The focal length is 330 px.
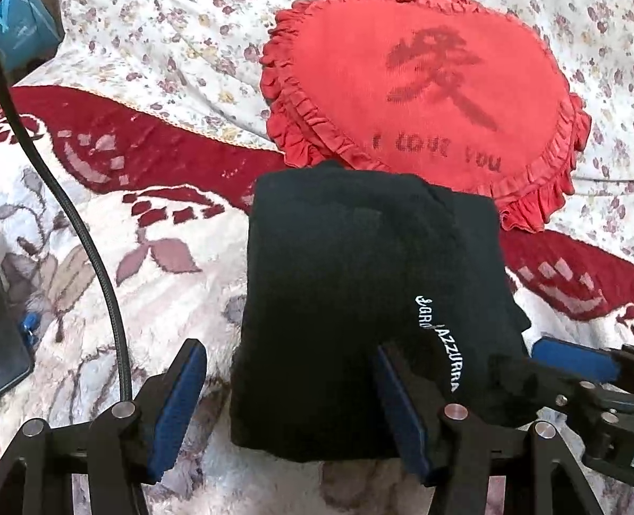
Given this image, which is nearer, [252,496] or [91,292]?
[252,496]

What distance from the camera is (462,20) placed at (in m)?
0.287

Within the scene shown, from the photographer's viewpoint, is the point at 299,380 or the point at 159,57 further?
the point at 159,57

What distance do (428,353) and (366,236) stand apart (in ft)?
0.234

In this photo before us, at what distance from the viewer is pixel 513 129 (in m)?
0.284

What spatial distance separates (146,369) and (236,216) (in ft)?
0.490

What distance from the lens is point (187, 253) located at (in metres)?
0.246

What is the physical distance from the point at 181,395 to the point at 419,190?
18.5cm

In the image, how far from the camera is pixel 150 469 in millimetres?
56

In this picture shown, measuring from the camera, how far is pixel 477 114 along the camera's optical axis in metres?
0.282

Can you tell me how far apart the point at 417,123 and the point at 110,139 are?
0.339m

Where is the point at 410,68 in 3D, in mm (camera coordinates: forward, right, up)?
(286, 99, 193)

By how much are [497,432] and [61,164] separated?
41.3cm

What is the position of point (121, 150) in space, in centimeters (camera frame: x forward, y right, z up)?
(32.1, -22.5, 12.9)

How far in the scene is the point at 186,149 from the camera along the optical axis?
1.158 feet

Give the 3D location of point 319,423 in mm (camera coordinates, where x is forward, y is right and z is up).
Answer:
(129, 2, -71)

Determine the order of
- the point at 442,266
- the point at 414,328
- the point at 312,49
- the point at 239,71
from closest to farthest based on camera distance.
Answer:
the point at 414,328 → the point at 442,266 → the point at 312,49 → the point at 239,71

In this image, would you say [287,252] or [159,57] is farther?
[159,57]

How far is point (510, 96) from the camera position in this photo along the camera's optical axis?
0.281 metres

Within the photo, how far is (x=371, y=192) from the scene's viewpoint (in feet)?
0.658

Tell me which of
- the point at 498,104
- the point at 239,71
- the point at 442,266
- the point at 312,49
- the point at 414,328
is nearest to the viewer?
the point at 414,328

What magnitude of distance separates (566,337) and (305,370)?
228mm

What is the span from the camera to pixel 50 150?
0.866 ft
